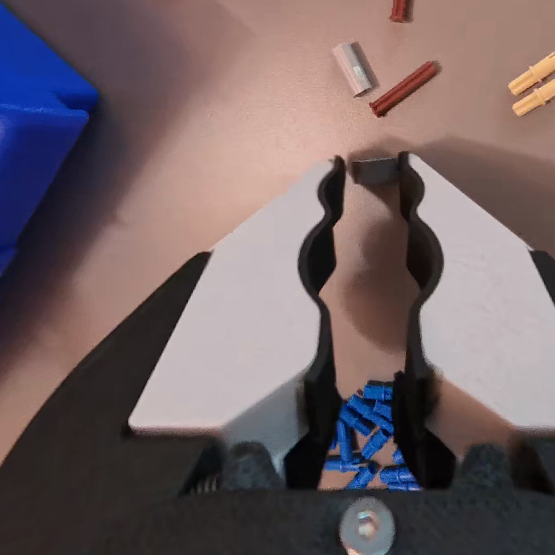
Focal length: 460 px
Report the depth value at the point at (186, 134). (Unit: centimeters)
Approximately 17.4 cm.
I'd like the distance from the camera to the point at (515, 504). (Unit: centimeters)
It's roughly 5.1 cm from the lens.
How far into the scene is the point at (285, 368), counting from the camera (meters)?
Looks like 0.075 m.
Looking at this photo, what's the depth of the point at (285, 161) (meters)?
Roughly 0.162 m.
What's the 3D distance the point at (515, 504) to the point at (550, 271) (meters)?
roughly 0.048 m
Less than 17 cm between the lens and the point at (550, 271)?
yep
